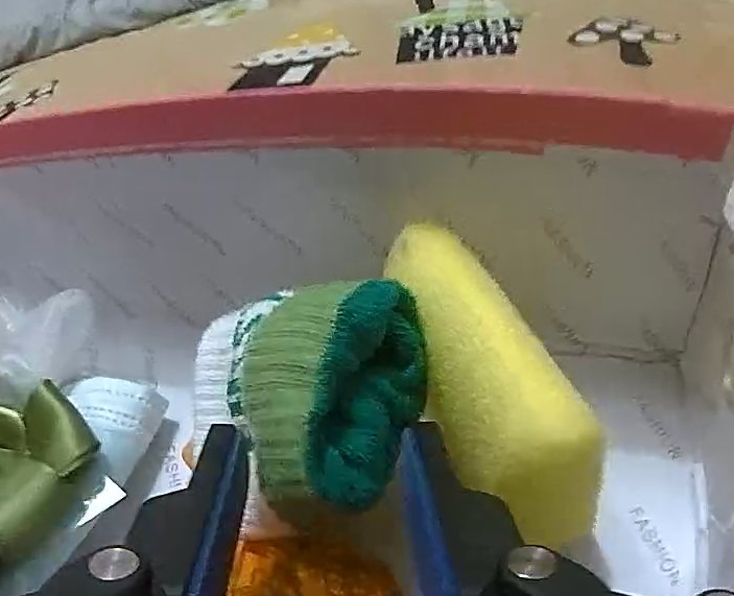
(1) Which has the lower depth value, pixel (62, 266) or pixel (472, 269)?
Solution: pixel (472, 269)
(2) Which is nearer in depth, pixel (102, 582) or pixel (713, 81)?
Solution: pixel (102, 582)
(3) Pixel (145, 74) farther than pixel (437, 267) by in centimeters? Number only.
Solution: 43
